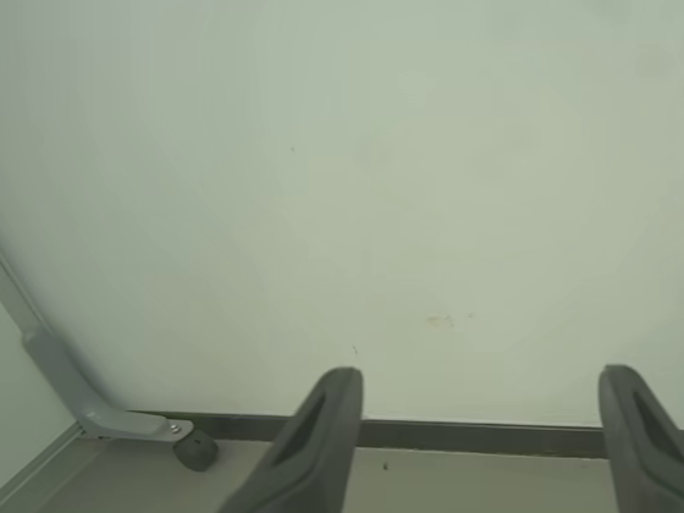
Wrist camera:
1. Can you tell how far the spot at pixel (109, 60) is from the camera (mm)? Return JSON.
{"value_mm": 734}
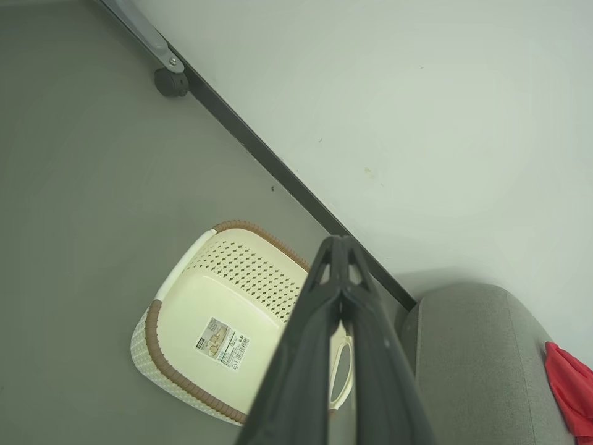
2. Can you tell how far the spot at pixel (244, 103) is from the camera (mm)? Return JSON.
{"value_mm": 684}
